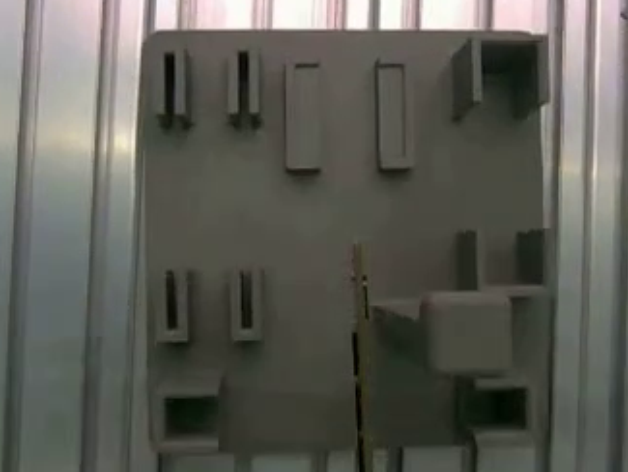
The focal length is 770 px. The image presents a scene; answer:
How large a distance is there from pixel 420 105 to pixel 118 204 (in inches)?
6.52

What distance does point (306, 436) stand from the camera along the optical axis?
393mm

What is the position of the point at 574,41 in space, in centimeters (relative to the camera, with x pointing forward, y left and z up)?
(41.7, -14.2, 10.6)

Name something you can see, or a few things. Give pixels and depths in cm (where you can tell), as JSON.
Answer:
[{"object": "ram", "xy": [362, 360]}, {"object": "grey holder tray", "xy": [290, 215], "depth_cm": 39.6}]

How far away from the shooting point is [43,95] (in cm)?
40.3

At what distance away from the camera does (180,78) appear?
1.229 feet

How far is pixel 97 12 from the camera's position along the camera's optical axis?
1.333ft

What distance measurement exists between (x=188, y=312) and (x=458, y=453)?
0.160m

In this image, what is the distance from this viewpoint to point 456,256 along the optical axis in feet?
1.311

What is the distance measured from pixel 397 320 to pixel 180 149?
0.143 meters

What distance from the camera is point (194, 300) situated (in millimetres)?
391

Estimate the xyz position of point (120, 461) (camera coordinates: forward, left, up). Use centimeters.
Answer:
(39.3, 10.0, -11.6)

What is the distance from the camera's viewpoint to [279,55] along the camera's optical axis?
400 mm

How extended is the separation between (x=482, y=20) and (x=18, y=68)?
0.816 feet

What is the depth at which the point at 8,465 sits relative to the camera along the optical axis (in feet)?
1.283
